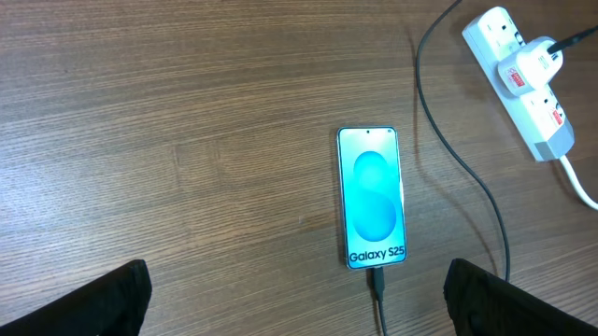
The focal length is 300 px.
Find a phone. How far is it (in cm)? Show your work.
Pixel: (368, 144)
Opposite edges: (367, 127), (377, 266)
Span in pixels = √((377 − 367)² + (266 − 127)²) = 139 px
Actual span ≈ 14.5 cm
Distance from the camera = focal length × actual span / span in pixels = 300 × 14.5 / 139 = 31.3 cm
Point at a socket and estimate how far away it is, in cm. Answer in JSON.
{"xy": [492, 36], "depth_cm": 36.3}
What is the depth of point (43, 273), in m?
0.24
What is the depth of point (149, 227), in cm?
26.4
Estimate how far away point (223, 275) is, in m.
0.28
